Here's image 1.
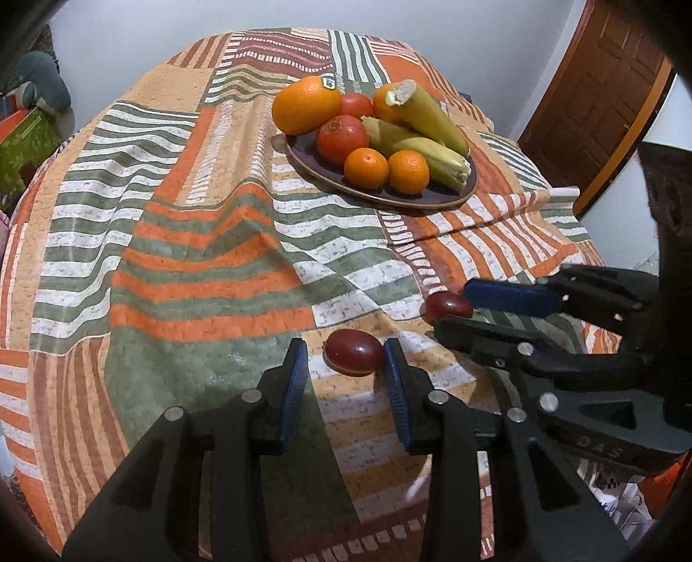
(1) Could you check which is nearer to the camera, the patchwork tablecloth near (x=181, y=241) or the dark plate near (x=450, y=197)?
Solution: The patchwork tablecloth.
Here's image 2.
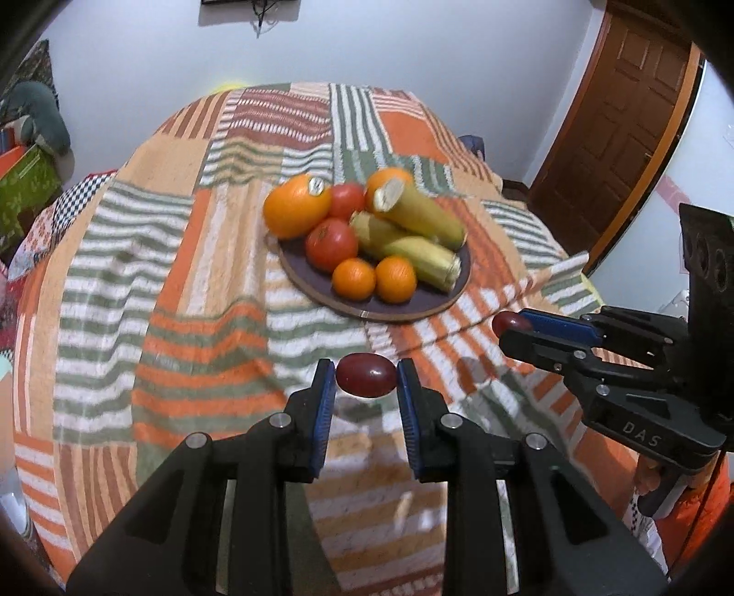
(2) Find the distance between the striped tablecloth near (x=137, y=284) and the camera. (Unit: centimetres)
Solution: 19.1 centimeters.
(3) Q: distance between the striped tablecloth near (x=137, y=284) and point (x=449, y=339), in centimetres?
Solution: 27.9 centimeters.
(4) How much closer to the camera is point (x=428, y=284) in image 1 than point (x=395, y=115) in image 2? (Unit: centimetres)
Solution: 36.0 centimeters.
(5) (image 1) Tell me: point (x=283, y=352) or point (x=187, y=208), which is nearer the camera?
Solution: Point (x=283, y=352).
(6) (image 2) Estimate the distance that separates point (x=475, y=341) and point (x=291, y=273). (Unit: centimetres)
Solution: 16.4 centimeters.
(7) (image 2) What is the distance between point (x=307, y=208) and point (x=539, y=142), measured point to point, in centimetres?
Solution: 230.8 centimeters.
